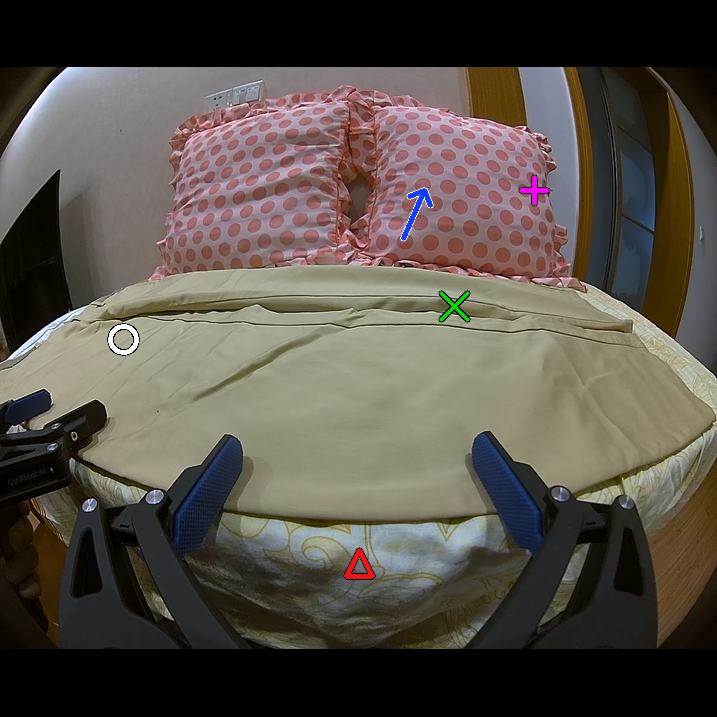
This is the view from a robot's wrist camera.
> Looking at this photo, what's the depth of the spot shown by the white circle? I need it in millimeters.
227
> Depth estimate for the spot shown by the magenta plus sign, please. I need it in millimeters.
385
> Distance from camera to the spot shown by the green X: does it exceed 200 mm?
yes
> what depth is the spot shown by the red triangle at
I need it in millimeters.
76
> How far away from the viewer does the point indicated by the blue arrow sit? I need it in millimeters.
413
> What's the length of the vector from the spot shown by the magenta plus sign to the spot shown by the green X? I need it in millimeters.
396
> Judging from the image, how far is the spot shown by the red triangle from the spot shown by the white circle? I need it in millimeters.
317
